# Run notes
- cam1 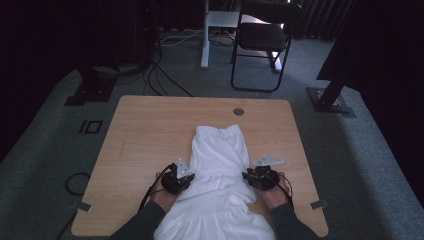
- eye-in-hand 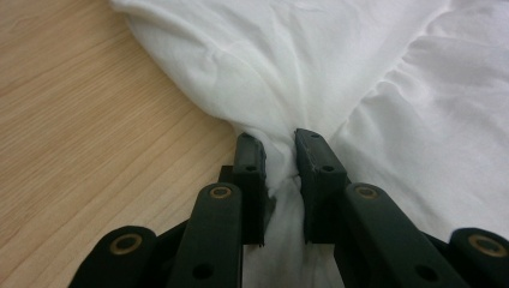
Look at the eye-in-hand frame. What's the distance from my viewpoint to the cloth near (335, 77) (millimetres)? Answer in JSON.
{"value_mm": 129}
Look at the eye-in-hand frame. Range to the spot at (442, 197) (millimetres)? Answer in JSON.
{"value_mm": 90}
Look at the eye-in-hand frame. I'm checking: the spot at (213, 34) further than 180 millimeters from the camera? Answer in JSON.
{"value": false}
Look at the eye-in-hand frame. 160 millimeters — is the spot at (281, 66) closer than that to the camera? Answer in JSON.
{"value": true}
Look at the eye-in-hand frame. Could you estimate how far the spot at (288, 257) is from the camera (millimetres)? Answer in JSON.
{"value_mm": 81}
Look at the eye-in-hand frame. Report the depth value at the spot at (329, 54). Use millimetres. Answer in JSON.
{"value_mm": 138}
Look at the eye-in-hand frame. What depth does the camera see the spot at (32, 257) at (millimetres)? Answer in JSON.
{"value_mm": 109}
